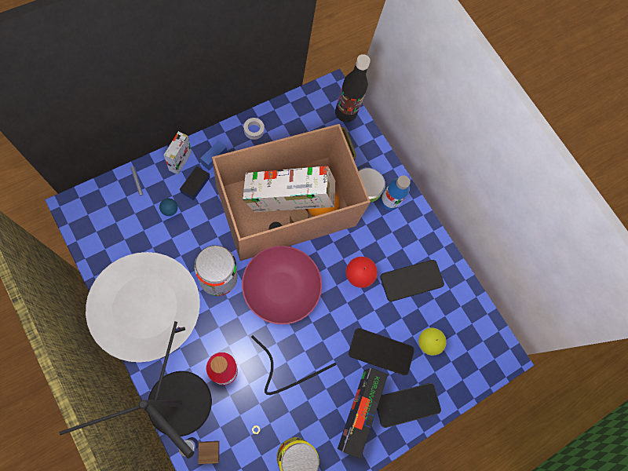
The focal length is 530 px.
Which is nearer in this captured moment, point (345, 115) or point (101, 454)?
point (101, 454)

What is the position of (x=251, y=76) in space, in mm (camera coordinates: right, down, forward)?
(-186, -473, 1591)

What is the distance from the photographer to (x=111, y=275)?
47.92 inches

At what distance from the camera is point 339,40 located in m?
2.42

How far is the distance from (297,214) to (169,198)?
0.30 metres

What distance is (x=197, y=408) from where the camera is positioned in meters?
1.16

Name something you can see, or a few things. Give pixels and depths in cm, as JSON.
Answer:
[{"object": "box", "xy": [363, 412], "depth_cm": 112.5}, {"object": "block", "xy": [195, 183], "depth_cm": 129.6}, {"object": "jar", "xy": [216, 270], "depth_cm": 112.5}, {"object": "phone", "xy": [381, 352], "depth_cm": 124.5}]

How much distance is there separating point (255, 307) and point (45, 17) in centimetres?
72.1

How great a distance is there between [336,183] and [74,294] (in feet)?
2.71

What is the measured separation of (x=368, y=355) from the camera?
4.066ft

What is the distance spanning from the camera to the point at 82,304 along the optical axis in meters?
1.58

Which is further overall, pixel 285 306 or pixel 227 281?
pixel 285 306

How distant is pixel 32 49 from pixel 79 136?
1.189 feet

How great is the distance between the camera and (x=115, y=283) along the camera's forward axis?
1219mm

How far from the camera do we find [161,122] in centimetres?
155.5

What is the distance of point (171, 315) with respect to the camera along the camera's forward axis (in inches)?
47.96

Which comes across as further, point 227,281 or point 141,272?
point 141,272

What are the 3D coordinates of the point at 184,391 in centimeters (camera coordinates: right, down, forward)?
(-28.3, 33.9, 116.4)
